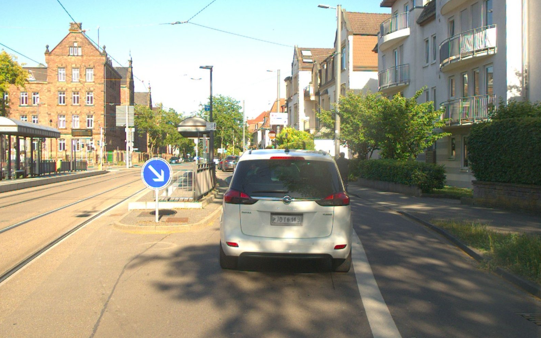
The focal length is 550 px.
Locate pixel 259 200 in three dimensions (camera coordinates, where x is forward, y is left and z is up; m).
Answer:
(6.93, 0.14, -0.38)

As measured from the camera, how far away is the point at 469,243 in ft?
32.2

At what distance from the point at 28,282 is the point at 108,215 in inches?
305

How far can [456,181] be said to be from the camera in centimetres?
2692

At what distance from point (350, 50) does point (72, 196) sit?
3116 centimetres

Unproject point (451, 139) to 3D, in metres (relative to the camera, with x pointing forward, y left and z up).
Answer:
(27.53, -8.99, 1.40)

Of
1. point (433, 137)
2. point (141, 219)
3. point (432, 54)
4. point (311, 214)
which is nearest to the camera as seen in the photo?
point (311, 214)

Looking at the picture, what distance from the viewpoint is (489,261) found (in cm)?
838

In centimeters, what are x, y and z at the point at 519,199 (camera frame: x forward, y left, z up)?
(1423, -636, -74)

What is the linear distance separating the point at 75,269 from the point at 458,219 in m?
8.88

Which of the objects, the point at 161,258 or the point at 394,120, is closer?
the point at 161,258

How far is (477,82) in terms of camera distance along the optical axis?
991 inches

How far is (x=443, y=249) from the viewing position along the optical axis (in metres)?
9.68

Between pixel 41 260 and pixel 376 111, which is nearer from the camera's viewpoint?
pixel 41 260

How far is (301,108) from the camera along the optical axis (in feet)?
210

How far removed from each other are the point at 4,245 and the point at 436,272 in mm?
7175

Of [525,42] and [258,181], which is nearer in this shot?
[258,181]

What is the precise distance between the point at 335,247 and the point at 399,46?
29499 millimetres

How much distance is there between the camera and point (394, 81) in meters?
35.5

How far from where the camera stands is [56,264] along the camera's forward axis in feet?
26.1

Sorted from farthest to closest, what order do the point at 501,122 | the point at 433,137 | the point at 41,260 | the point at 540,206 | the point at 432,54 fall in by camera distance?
1. the point at 432,54
2. the point at 433,137
3. the point at 501,122
4. the point at 540,206
5. the point at 41,260

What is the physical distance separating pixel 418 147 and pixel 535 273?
82.8ft

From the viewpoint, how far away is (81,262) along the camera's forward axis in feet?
26.3
